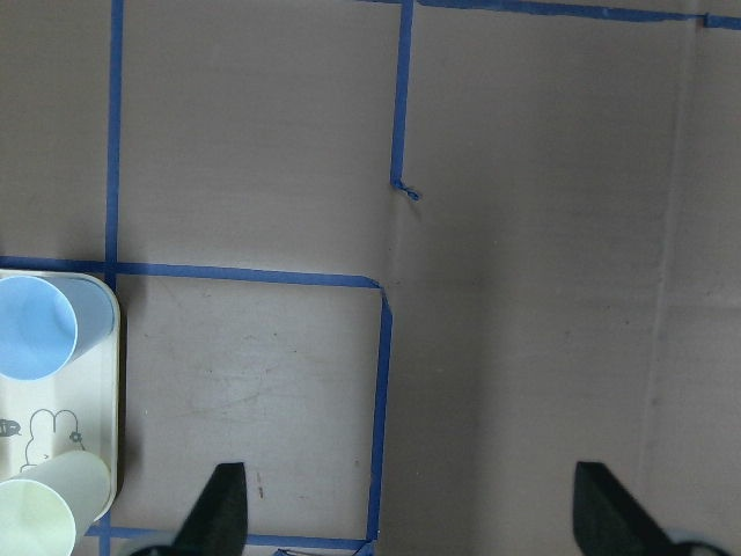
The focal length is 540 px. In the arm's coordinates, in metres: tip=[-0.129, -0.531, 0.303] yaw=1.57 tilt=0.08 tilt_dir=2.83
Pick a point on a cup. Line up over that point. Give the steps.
Cup: pixel (54, 319)
Where the gripper would land: (381, 333)
Offset right in the image ≈ -0.282 m
Offset up in the image ≈ 0.019 m
Image right, in the arm's axes = (cos(yaw), sin(yaw)) = (cos(1.57), sin(1.57)) = (0.001, 1.000)
Image up, in the arm's axes = (-sin(yaw), cos(yaw)) = (-1.000, 0.001)
Move = offset right × image right + offset up × image up = -0.282 × (0.001, 1.000) + 0.019 × (-1.000, 0.001) = (-0.019, -0.282) m
Goal = tip + move = (-0.129, -0.531) + (-0.019, -0.282) = (-0.148, -0.813) m
Distance to move = √((-0.019)² + (-0.282)²) = 0.283 m
Lined up before the move (within 0.02 m)? 0.283 ≥ 0.02, so no
